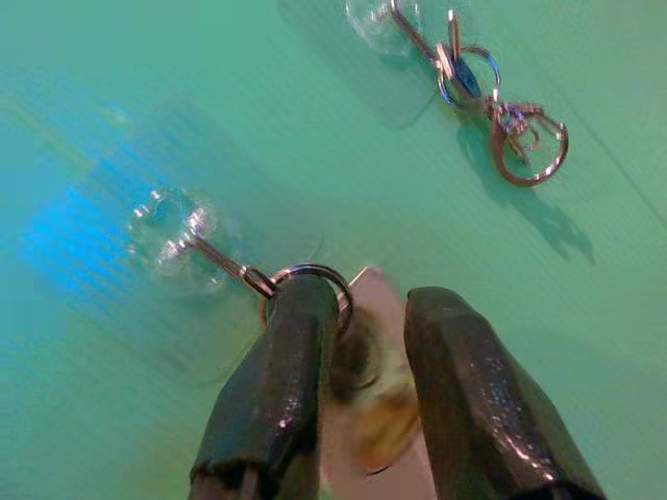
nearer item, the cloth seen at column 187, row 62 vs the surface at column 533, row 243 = Not found
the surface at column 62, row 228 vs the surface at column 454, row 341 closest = The surface at column 454, row 341
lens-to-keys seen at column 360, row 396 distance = 118 mm
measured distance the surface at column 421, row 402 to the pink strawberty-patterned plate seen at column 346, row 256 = No pink strawberty-patterned plate in this image
